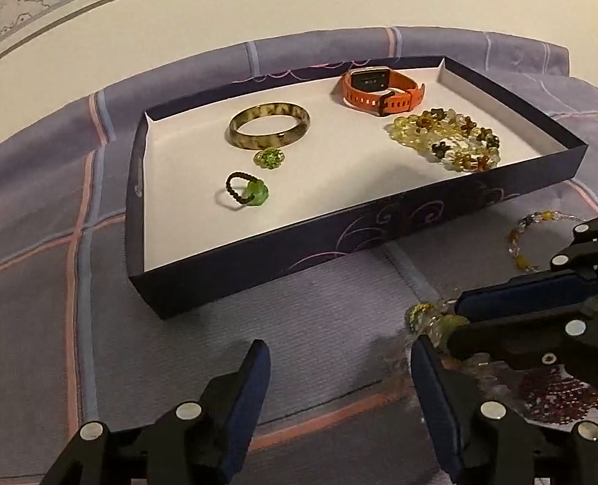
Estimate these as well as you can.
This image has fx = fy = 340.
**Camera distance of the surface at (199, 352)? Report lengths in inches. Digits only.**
5.3

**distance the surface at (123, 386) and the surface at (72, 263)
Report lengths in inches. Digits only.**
3.7

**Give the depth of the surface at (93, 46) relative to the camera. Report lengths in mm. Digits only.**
260

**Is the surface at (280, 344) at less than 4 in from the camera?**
Nope

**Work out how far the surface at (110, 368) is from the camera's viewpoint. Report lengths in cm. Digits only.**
13.1

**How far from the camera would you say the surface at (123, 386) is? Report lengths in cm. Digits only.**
12.5

